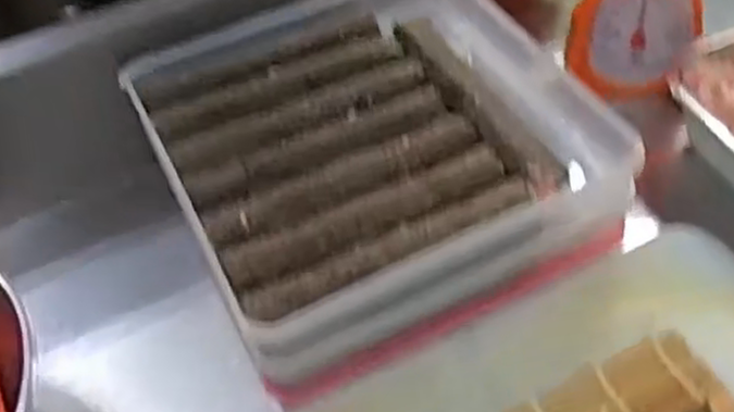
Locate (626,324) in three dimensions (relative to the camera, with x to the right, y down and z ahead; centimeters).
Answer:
(18.0, 8.2, 57.1)

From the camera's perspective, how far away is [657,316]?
0.573m

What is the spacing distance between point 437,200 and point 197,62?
243 mm

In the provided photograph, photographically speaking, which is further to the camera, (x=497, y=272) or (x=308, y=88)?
(x=308, y=88)

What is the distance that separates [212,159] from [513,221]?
21.7 cm

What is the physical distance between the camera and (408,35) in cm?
67.8

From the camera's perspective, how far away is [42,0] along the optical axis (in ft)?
5.037

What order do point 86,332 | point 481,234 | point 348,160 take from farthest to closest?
point 86,332
point 348,160
point 481,234

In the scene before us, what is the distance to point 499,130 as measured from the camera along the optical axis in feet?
1.963

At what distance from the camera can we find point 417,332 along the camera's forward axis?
0.586 meters

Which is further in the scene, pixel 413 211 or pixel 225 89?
pixel 225 89

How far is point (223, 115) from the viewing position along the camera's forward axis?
24.71 inches

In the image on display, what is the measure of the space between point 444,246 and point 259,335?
0.425 ft

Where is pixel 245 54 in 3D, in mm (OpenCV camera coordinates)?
(-100, -124, 681)

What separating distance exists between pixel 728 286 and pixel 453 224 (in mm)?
211

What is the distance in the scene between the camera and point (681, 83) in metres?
0.672

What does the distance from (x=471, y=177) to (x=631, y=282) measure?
0.137 meters

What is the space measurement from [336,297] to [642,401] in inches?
8.46

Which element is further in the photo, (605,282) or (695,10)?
(695,10)

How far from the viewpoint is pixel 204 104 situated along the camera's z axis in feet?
2.086

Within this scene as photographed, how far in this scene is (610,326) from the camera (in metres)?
0.570

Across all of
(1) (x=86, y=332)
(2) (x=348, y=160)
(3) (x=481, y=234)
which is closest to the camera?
(3) (x=481, y=234)

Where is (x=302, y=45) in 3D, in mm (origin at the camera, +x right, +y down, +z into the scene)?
(-53, -133, 684)
